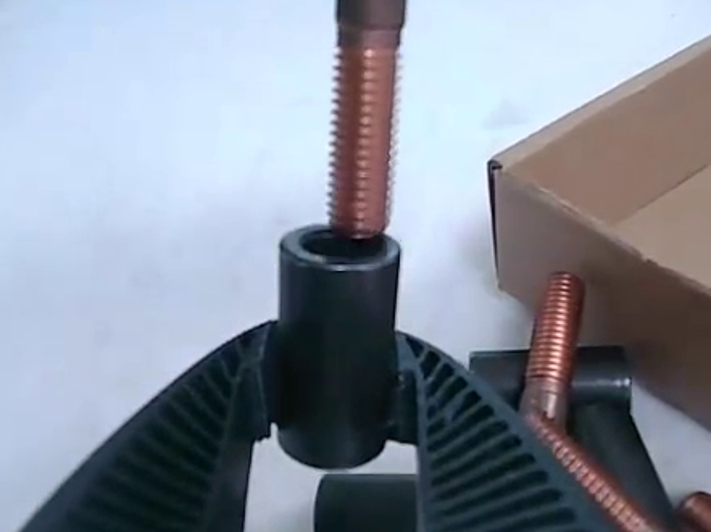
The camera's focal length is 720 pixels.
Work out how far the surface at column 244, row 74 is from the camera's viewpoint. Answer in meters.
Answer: 0.437
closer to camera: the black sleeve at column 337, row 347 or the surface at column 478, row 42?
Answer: black sleeve at column 337, row 347
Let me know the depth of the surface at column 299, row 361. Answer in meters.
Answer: 0.118
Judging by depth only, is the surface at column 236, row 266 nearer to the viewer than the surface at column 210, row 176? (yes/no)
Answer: Yes.
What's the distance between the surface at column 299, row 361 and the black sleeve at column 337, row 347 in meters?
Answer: 0.007
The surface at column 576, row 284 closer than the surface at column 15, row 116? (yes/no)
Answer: Yes.
